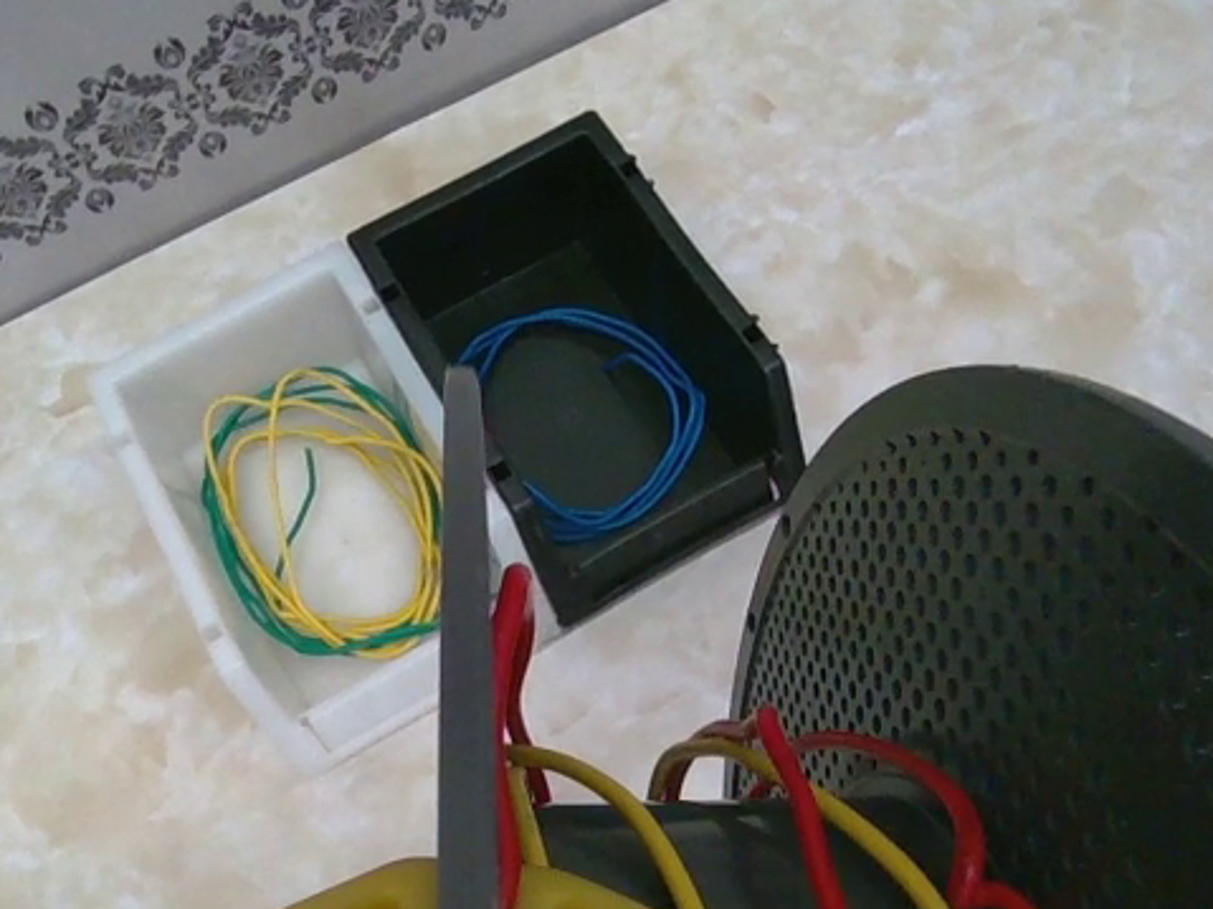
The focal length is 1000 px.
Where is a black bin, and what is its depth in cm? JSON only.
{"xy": [530, 231], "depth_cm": 46.2}
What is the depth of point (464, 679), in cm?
7.0
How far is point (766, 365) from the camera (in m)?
0.382
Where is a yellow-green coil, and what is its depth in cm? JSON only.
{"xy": [307, 492], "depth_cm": 45.8}
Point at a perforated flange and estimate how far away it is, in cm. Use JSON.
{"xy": [1042, 674], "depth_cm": 10.8}
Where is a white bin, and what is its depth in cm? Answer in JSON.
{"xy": [155, 424], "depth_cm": 42.1}
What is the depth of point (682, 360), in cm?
44.4
